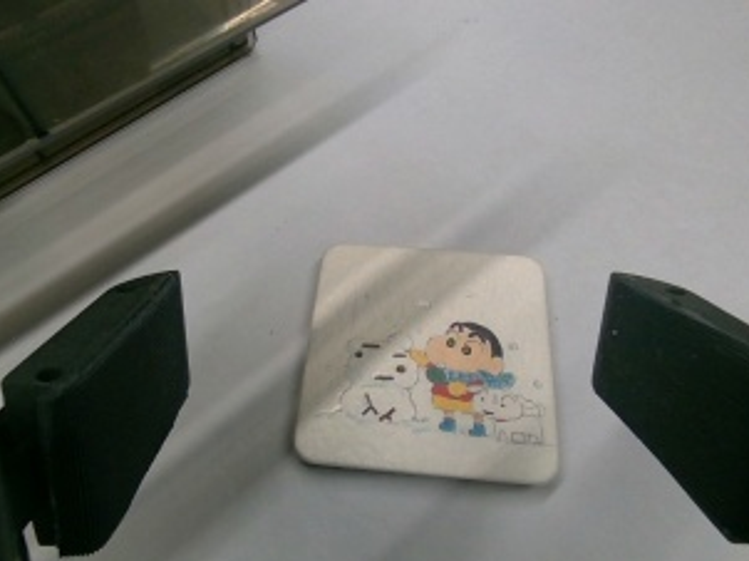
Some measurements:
camera to the cartoon card distance pls The depth at the cartoon card is 12.9 centimeters.
Estimate the cartoon card's real width, not how big it looks in the image. The cartoon card has a width of 5.9 centimeters.
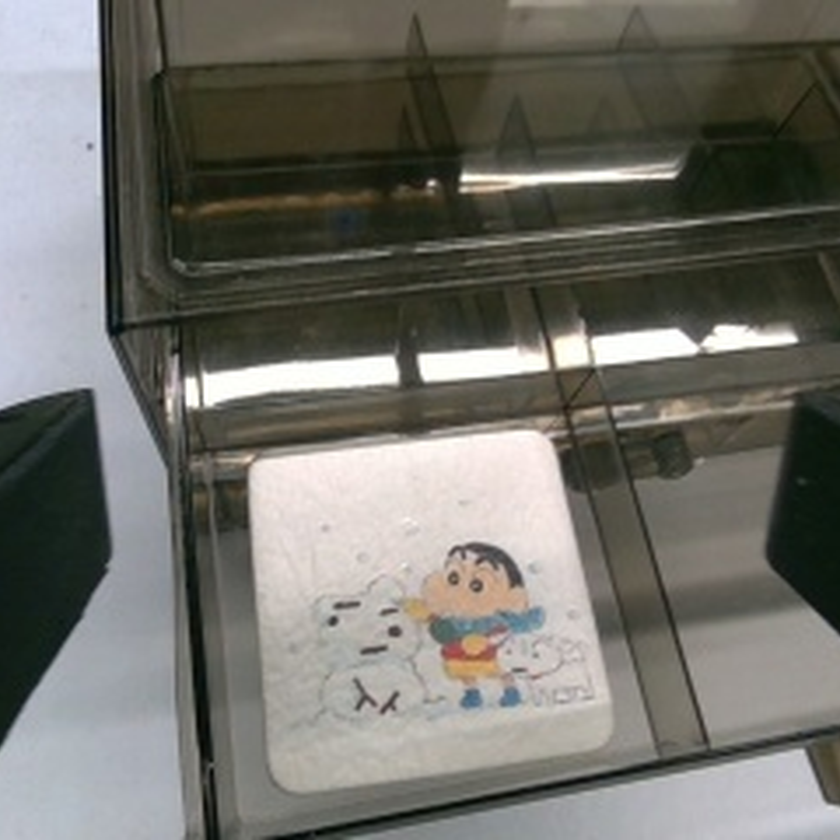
camera to the cartoon card distance pls The depth at the cartoon card is 12.5 centimeters.
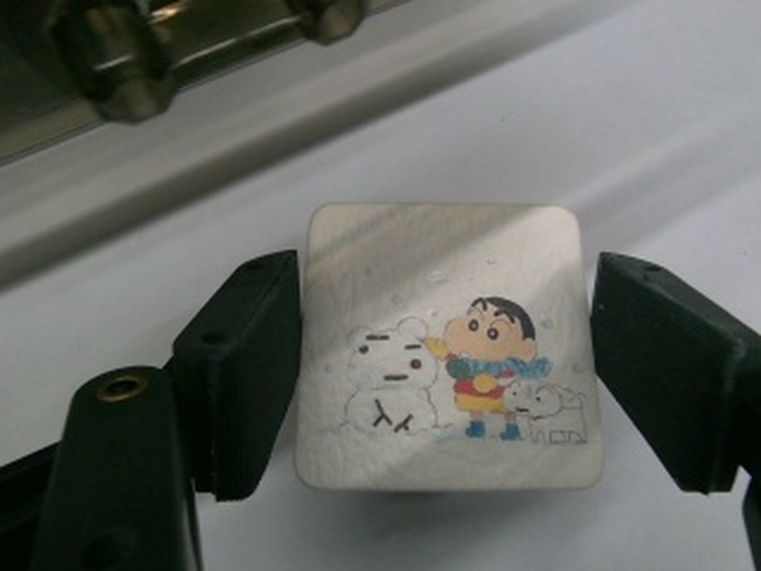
camera to the cartoon card distance pls The depth at the cartoon card is 9.1 centimeters.
